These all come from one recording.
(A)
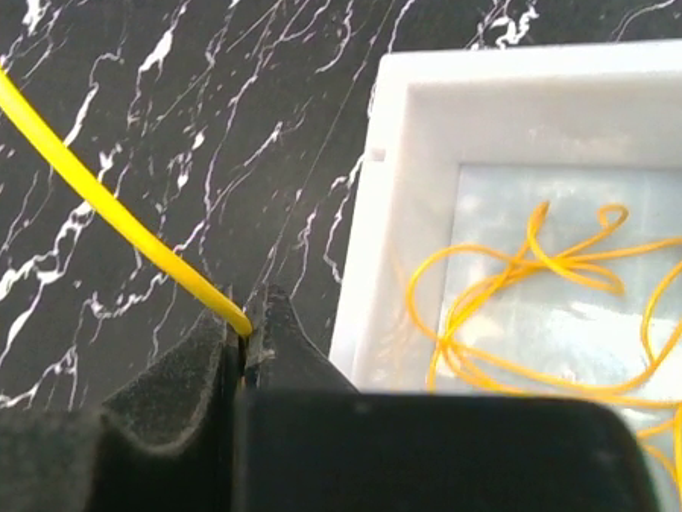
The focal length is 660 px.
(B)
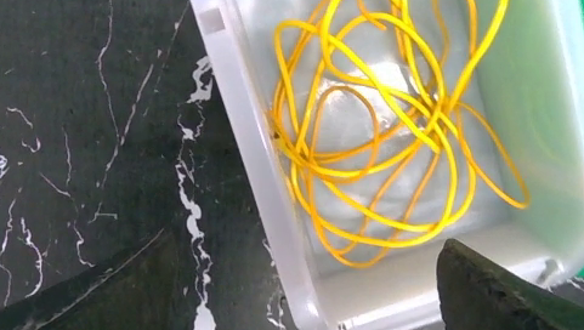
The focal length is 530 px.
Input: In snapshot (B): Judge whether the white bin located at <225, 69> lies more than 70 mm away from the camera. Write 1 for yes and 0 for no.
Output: 1
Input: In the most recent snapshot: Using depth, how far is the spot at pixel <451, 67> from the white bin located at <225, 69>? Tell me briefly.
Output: My estimate is 123 mm.
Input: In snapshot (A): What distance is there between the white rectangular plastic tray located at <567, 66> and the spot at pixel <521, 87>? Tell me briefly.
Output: That's roughly 14 mm.
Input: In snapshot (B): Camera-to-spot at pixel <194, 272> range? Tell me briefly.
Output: Depth: 258 mm.
